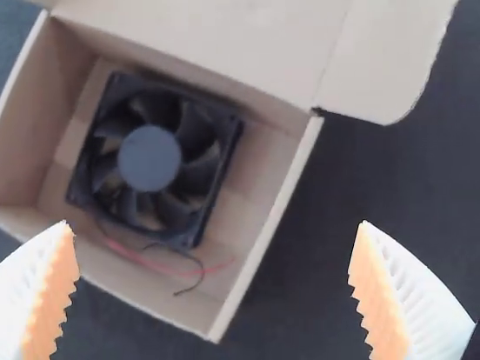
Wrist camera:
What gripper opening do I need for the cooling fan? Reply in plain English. Roughly 9.4 centimeters.
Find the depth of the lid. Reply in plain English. I'd estimate 24.0 centimeters.
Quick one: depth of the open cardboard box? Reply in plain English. Looks like 27.6 centimeters.
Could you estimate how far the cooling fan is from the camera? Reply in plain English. 30.2 centimeters from the camera.
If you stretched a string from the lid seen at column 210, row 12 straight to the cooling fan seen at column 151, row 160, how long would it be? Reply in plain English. Around 10.5 centimeters.
